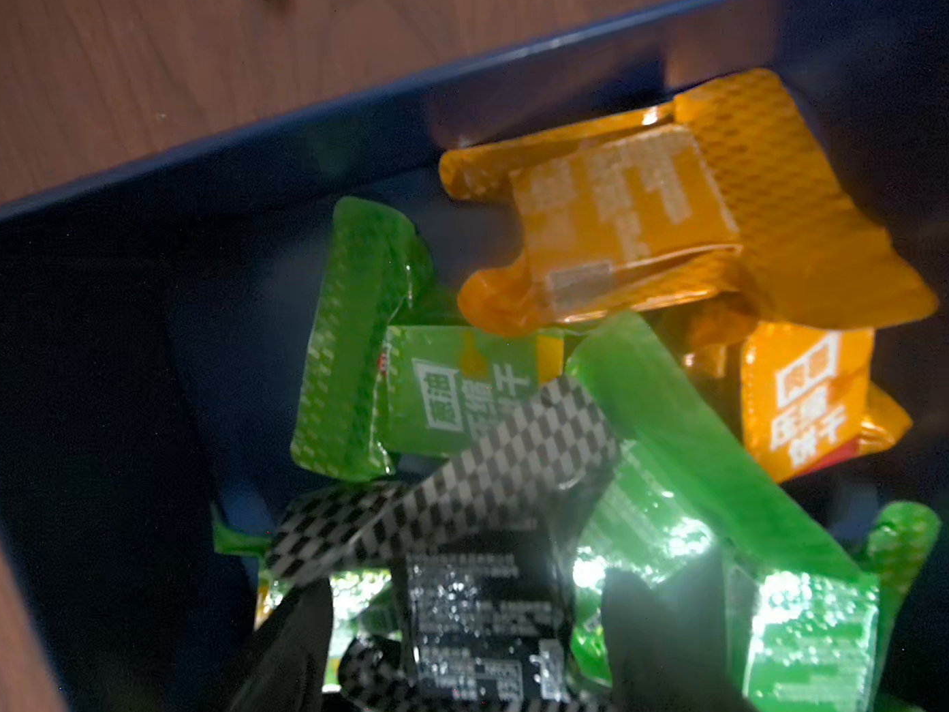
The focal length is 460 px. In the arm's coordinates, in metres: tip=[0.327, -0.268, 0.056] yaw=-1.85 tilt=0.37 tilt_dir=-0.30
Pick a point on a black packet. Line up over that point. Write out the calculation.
Black packet: at (484, 646)
Going straight down, the gripper lands at: (473, 583)
Gap right in the image ≈ 0.002 m
Gap up in the image ≈ -0.013 m
Image right, in the arm's axes = (cos(yaw), sin(yaw)) = (cos(-1.85), sin(-1.85)) = (-0.276, -0.961)
Image up, in the arm's axes = (-sin(yaw), cos(yaw)) = (0.961, -0.276)
Move = gap right × image right + gap up × image up = 0.002 × (-0.276, -0.961) + (-0.013) × (0.961, -0.276) = (-0.013, 0.002) m
Goal = tip + move = (0.327, -0.268) + (-0.013, 0.002) = (0.314, -0.266) m
Length of the move = √((-0.013)² + 0.002²) = 0.013 m
Already lined up (within 0.02 m)? 0.013 < 0.02, so yes
